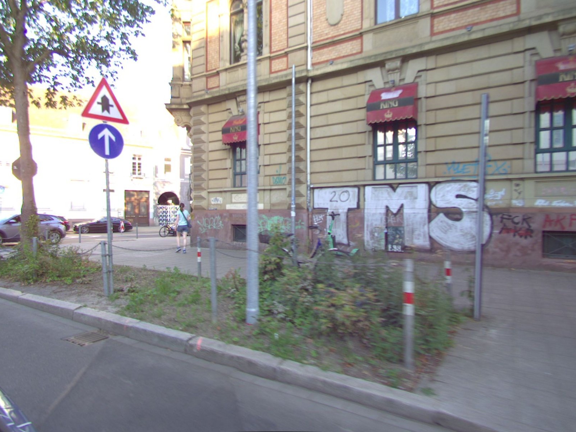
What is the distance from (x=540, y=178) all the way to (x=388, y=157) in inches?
129

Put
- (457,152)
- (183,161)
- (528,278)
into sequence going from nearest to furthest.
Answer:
1. (528,278)
2. (457,152)
3. (183,161)

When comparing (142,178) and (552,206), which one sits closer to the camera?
(552,206)

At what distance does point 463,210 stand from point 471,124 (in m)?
1.93

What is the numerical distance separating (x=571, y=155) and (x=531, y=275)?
256 centimetres

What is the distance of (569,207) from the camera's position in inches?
289

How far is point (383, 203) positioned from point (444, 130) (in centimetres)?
220

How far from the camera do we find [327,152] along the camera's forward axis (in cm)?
1015

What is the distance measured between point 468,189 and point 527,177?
113 cm

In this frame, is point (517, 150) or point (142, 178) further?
point (142, 178)

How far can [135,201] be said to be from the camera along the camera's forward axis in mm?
36563

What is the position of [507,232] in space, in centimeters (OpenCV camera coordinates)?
(473, 34, 787)

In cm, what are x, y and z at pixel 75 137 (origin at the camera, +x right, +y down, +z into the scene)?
(-1955, -702, 3254)

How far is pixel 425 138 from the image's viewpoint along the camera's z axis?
8.78 meters

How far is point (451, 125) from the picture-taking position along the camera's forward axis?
8505mm

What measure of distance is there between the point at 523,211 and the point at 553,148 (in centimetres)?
140

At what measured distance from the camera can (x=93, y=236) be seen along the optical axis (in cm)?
2527

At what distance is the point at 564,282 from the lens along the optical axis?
655 centimetres

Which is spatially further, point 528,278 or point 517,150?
point 517,150

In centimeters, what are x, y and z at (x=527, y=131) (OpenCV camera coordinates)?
(508, -175, 776)

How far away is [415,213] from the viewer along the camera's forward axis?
8859mm

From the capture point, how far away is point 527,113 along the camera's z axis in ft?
25.7

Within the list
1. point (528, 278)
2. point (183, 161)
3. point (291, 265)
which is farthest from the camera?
point (183, 161)
